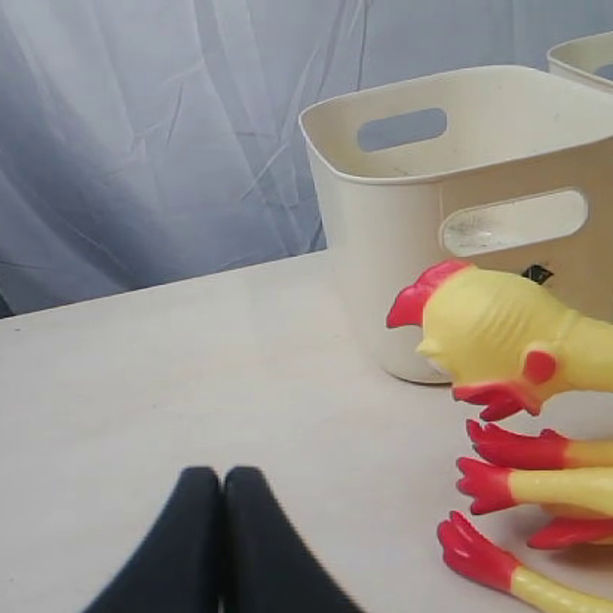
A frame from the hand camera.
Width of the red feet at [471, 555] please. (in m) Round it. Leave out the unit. 0.02
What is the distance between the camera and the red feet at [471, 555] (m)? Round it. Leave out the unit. 0.32
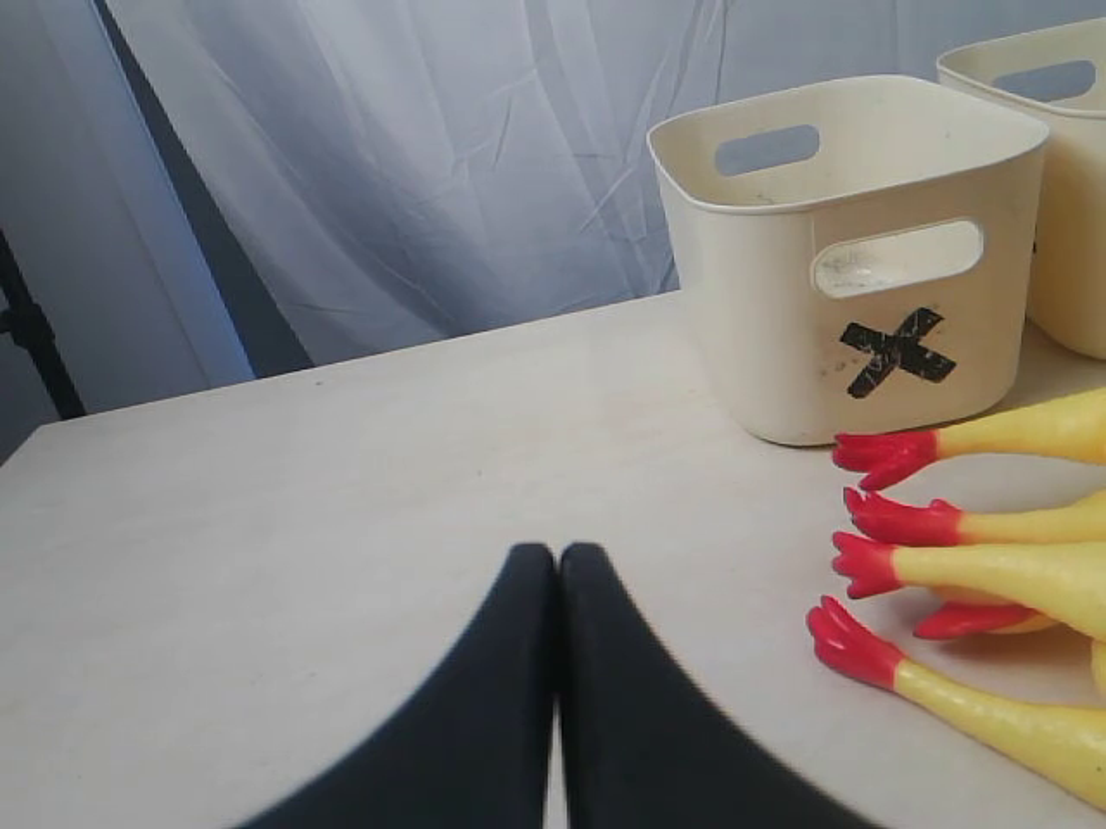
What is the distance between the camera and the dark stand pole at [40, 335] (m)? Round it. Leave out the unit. 0.78
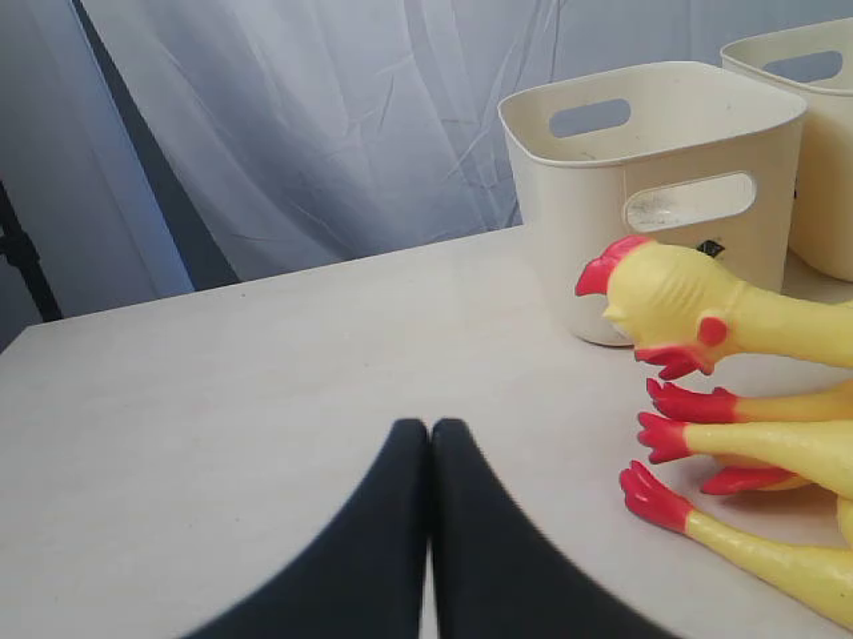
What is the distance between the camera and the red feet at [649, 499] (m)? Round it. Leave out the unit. 0.32
